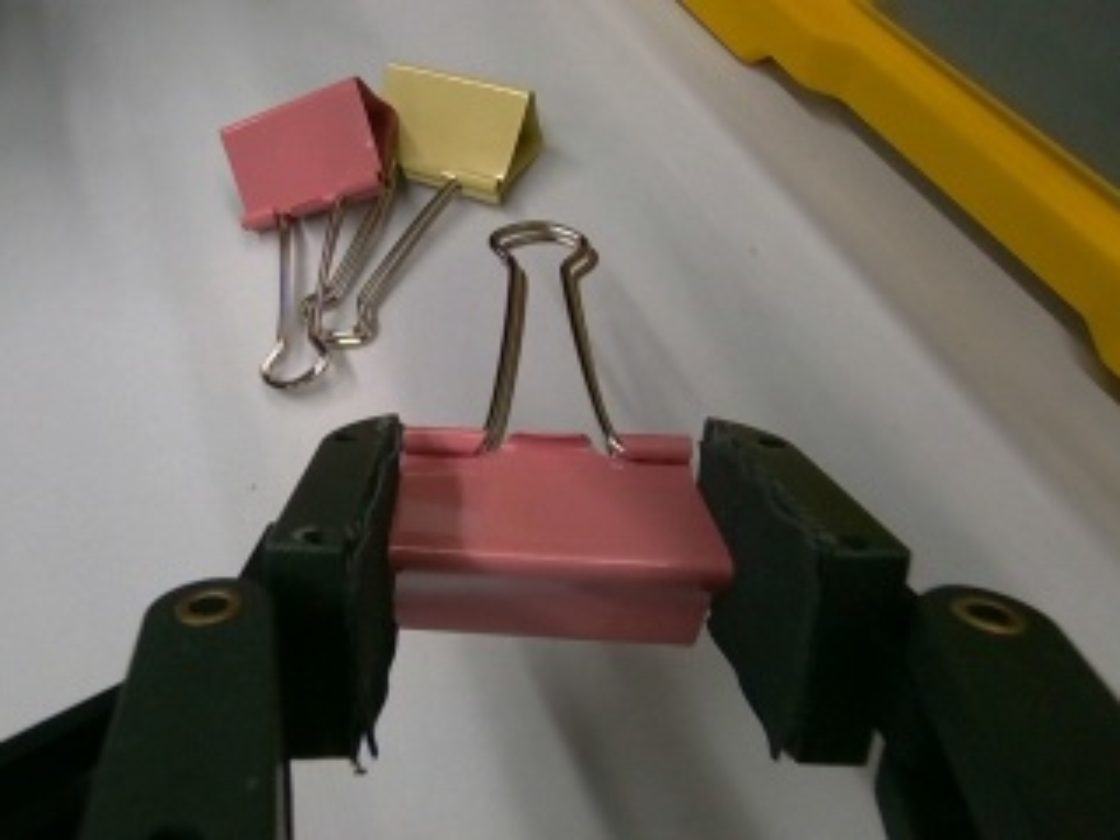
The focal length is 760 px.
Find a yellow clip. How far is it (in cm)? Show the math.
Location: (467, 117)
Opposite edges: (400, 123), (537, 152)
Size in the image = √((537 - 400)² + (152 - 123)²) = 140 px
Physical size ≈ 3.6 cm
Depth = focal length · physical size / size in the image = 760 · 3.6 / 140 = 19.5 cm
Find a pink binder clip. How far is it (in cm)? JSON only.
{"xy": [554, 540], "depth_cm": 7.8}
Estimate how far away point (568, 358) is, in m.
0.170
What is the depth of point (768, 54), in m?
0.193
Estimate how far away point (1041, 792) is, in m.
0.046
